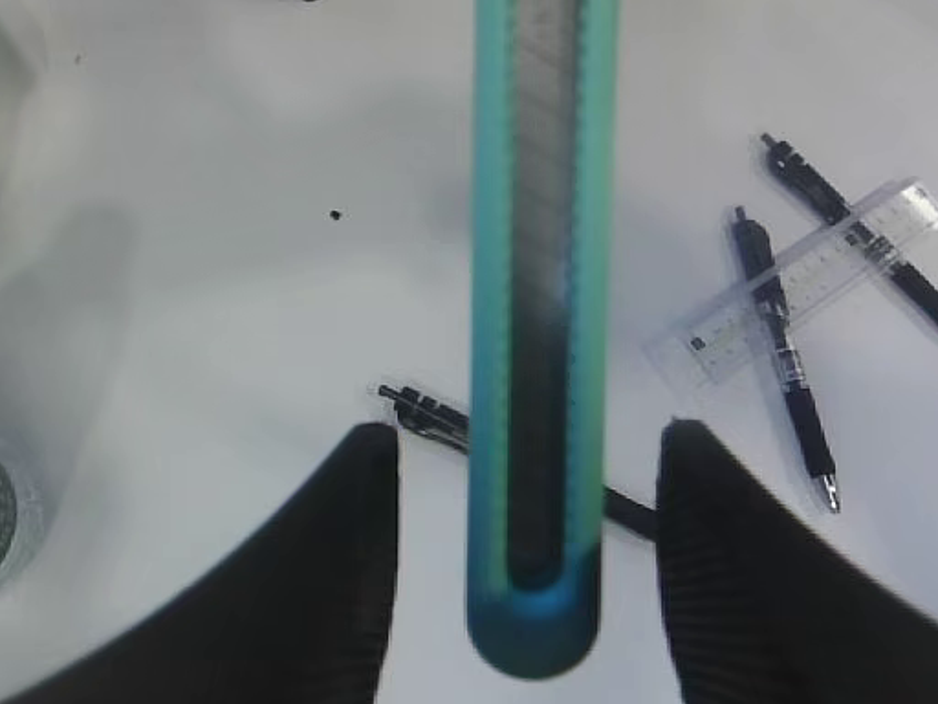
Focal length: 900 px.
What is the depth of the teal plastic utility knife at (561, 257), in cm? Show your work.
Actual size ≈ 1.5 cm
Edge pixels: (476, 257), (608, 258)
Apparent size = sqrt((608 - 476)^2 + (258 - 257)^2) = 132 px
Depth = focal length * actual size / apparent size = 900 * 1.5 / 132 = 10.2 cm
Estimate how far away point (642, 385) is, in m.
0.403
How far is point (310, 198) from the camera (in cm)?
41.8
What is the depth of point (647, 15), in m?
0.486
